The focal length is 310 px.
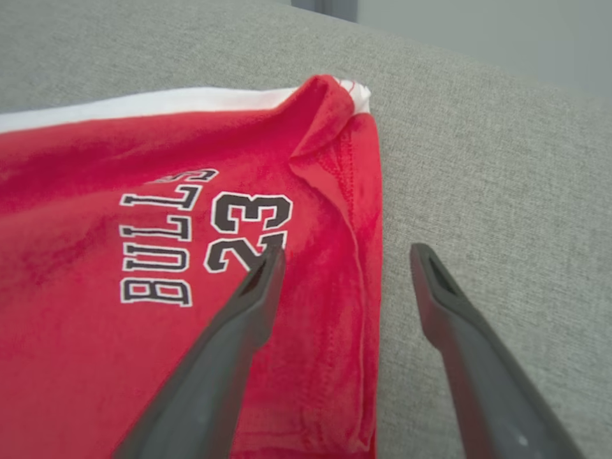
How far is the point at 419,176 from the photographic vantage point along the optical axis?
148 mm

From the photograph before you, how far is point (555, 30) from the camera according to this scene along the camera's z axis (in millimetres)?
356

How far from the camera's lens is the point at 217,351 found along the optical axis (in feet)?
0.231

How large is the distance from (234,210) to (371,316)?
0.232 ft

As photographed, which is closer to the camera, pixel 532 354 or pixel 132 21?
pixel 532 354

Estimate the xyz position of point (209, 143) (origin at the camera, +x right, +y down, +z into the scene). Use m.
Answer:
(-0.042, -0.038, 0.141)

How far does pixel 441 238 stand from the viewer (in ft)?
0.441

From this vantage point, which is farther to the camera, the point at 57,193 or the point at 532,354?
the point at 57,193

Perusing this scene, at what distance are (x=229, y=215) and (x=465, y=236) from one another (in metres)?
0.103

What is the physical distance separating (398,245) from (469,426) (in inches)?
3.14

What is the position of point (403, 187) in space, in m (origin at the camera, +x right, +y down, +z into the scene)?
(0.046, -0.020, 0.145)

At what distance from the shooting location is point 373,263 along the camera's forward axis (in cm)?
12.6

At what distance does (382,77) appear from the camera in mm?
180

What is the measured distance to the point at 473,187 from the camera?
0.475 feet

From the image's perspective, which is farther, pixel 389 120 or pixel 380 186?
pixel 389 120

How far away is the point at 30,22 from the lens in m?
0.208

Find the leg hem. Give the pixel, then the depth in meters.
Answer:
(366,268), 0.126 meters

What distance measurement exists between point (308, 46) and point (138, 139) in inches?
4.64
